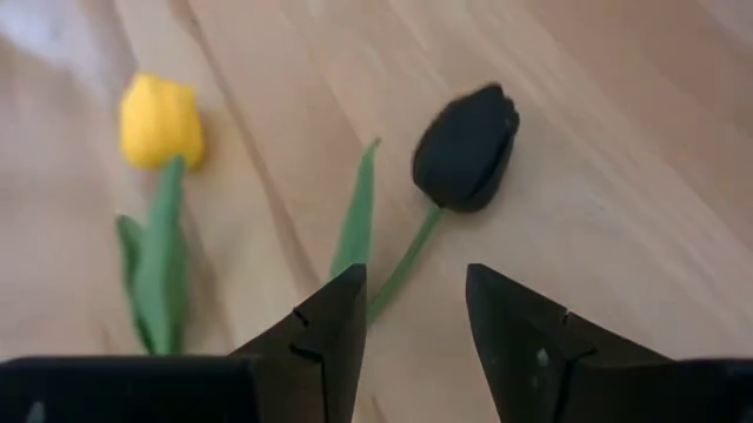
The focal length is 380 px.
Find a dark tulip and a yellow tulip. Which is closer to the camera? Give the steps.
Dark tulip: pixel (466, 148), depth: about 13.3 cm
Yellow tulip: pixel (159, 120), depth: about 17.6 cm
Compare the depths: 13.3 < 17.6
Closer: dark tulip
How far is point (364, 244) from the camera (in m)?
0.164
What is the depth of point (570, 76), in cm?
15.6
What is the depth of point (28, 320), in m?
0.213
